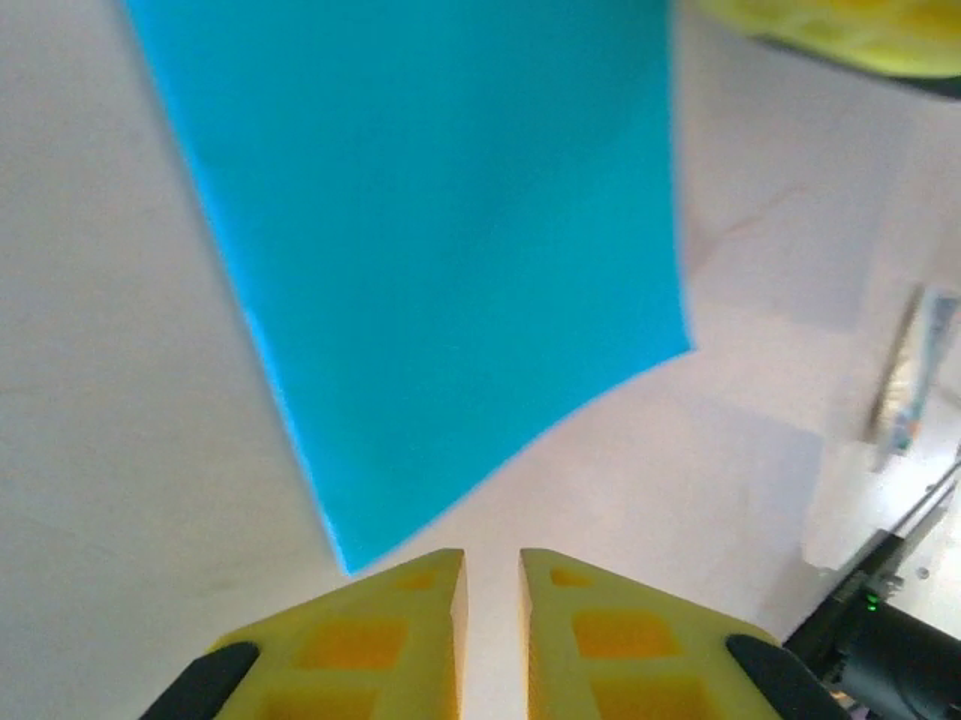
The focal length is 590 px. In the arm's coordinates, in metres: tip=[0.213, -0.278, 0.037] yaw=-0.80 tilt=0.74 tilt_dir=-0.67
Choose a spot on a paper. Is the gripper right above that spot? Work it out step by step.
Paper: pixel (431, 179)
Spot straight below the gripper: (414, 520)
Gap right in the picture ≈ 0.006 m
Gap up in the picture ≈ 0.059 m
Picture right, in the arm's axes = (cos(yaw), sin(yaw)) = (cos(-0.80), sin(-0.80)) = (0.697, -0.717)
Picture up, in the arm's axes = (-sin(yaw), cos(yaw)) = (0.717, 0.697)
Move = gap right * picture right + gap up * picture up = 0.006 * (0.697, -0.717) + 0.059 * (0.717, 0.697) = (0.046, 0.037) m
Target = tip + move = (0.213, -0.278) + (0.046, 0.037) = (0.259, -0.241) m
Distance to move = sqrt(0.046^2 + 0.037^2) = 0.059 m
Lined up (within 0.02 m)? 0.059 >= 0.02, so no
